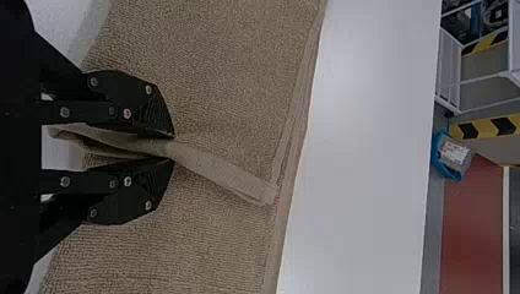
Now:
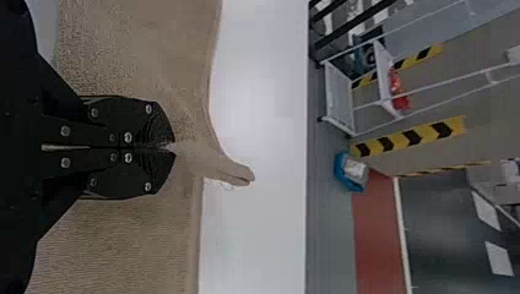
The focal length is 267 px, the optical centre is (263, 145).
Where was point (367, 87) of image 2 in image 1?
[485, 53]
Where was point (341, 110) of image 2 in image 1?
[444, 82]
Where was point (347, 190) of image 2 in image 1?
[441, 177]
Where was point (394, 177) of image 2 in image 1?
[505, 165]
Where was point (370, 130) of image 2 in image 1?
[483, 107]
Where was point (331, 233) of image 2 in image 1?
hidden
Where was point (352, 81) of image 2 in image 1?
[463, 46]
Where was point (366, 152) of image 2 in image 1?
[471, 134]
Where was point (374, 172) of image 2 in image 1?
[479, 158]
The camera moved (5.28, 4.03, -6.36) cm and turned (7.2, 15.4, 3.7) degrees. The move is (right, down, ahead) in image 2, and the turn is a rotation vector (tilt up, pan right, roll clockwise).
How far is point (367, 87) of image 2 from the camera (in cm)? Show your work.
Match in image 1: (485, 53)
Lens distortion: small
Corrected for the turn = (485, 53) rotated by (-7.2, -15.4, -3.7) degrees = (375, 91)
Parallax in x = 375 - 367 = 8 px, too small to triangulate
Estimated depth ≈ 231.1 cm
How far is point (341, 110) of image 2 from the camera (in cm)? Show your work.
Match in image 1: (444, 82)
Lens distortion: small
Corrected for the turn = (444, 82) rotated by (-7.2, -15.4, -3.7) degrees = (348, 115)
Parallax in x = 348 - 341 = 7 px, too small to triangulate
Estimated depth ≈ 215.2 cm
